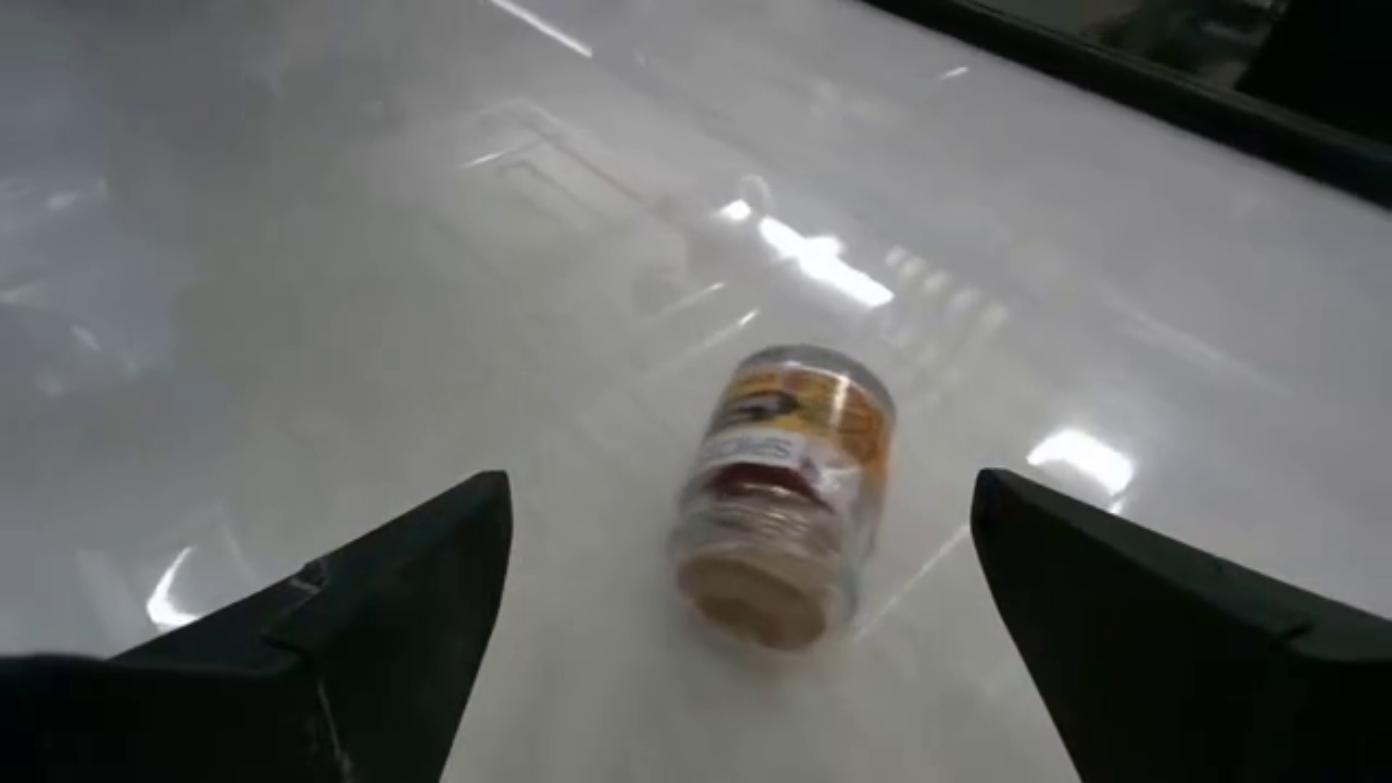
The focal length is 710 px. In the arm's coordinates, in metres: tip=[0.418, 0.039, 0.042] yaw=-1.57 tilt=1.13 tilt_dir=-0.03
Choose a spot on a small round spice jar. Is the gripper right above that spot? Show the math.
Small round spice jar: at (786, 490)
Going straight down, the gripper lands at: (742, 585)
Gap right in the image ≈ 0.008 m
Gap up in the image ≈ 0.013 m
Image right, in the arm's axes = (cos(yaw), sin(yaw)) = (cos(-1.57), sin(-1.57)) = (0.001, -1.000)
Image up, in the arm's axes = (-sin(yaw), cos(yaw)) = (1.000, 0.001)
Move = gap right · image right + gap up · image up = 0.008 · (0.001, -1.000) + 0.013 · (1.000, 0.001) = (0.013, -0.008) m
Goal = tip + move = (0.418, 0.039) + (0.013, -0.008) = (0.431, 0.031) m
Length of the move = √(0.013² + (-0.008)²) = 0.015 m
Lined up (within 0.02 m)? 0.015 < 0.02, so yes
